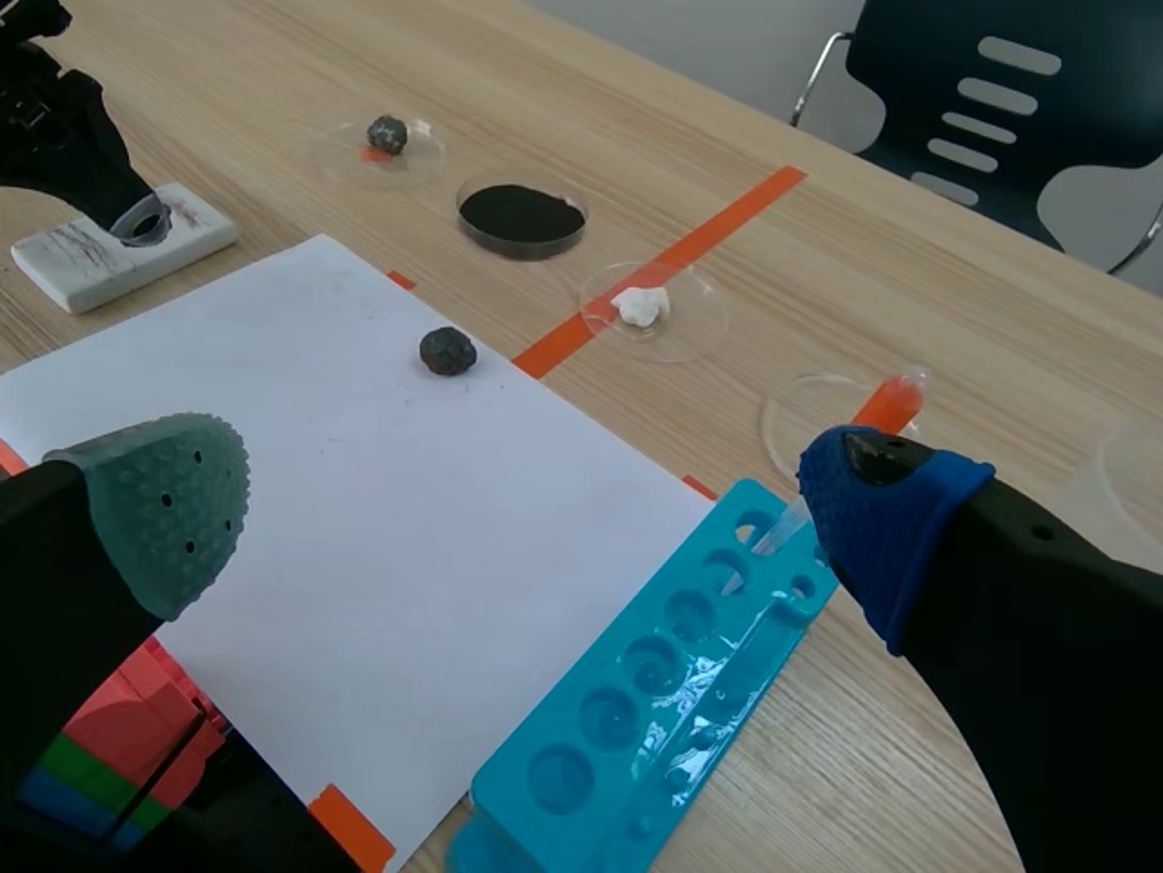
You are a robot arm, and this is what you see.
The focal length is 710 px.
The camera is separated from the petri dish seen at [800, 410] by 39 centimeters.
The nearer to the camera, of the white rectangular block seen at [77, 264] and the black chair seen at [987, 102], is the white rectangular block.
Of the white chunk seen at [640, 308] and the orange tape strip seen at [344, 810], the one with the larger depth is the white chunk.
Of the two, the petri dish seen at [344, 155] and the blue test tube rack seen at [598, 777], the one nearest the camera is the blue test tube rack.
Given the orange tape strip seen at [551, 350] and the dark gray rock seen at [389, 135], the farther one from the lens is the dark gray rock.
